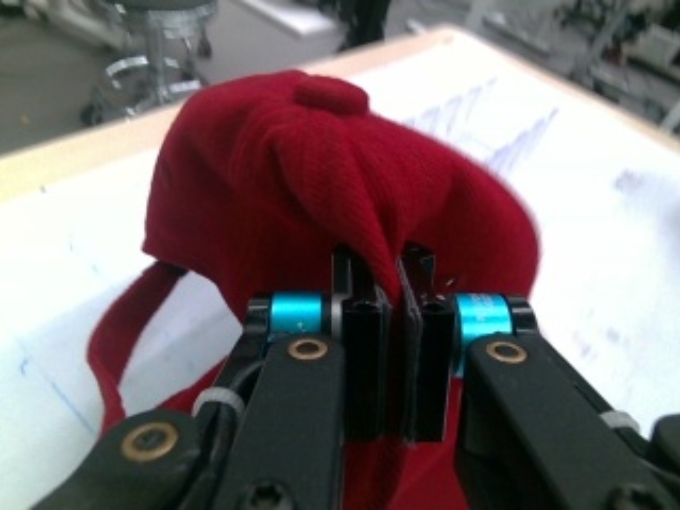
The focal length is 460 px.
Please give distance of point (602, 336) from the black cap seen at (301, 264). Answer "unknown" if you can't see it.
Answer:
unknown
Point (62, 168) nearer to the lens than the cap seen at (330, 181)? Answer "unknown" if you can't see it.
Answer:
No
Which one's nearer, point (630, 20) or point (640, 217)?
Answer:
Point (640, 217)
